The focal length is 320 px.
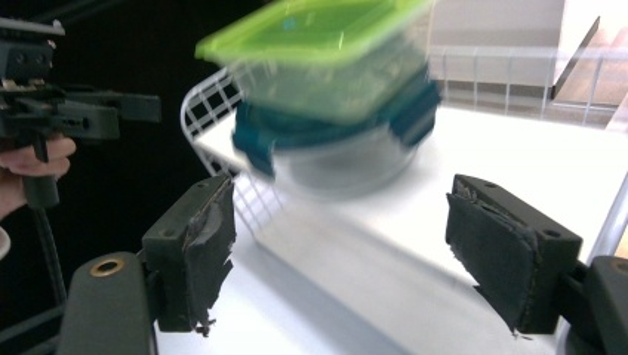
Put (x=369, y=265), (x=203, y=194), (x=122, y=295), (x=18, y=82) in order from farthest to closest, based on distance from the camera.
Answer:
1. (x=369, y=265)
2. (x=18, y=82)
3. (x=203, y=194)
4. (x=122, y=295)

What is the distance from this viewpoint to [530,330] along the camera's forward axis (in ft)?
0.216

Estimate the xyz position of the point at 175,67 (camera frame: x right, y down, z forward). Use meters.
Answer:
(-0.509, -0.406, 1.183)

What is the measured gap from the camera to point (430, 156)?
0.789 ft

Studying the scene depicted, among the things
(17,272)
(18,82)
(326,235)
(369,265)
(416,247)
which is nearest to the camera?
(416,247)

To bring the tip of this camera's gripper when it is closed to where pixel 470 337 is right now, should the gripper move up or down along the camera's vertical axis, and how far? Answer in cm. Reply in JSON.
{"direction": "down", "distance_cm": 15.3}

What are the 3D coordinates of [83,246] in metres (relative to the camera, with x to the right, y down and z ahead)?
(-0.837, 0.252, 1.164)

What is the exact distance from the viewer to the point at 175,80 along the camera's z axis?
1.197 meters

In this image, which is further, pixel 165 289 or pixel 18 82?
pixel 18 82

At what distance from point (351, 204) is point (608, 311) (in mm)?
176

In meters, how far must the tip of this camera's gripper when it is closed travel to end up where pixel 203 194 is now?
0.045

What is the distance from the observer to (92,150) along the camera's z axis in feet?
3.537

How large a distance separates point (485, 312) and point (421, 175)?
200 millimetres

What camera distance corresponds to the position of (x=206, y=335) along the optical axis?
40.7 cm

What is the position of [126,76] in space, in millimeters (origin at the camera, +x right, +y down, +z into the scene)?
(-631, -342, 1081)

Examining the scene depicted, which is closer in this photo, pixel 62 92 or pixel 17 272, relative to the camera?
pixel 62 92

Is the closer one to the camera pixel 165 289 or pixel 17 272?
pixel 165 289

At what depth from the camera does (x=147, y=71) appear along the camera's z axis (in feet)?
3.673

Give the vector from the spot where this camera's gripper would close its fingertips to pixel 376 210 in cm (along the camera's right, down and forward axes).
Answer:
(3.4, 1.6, 10.5)

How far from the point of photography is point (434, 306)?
1.151 feet

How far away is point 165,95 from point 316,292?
1044 mm

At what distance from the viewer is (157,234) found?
0.073 metres

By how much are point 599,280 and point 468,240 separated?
29mm

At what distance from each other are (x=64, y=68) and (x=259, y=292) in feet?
3.182

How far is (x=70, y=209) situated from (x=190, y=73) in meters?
0.638

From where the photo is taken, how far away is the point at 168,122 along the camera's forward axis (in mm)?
1222

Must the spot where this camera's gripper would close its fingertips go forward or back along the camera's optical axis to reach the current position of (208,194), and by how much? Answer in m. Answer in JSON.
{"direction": "back", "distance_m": 0.020}
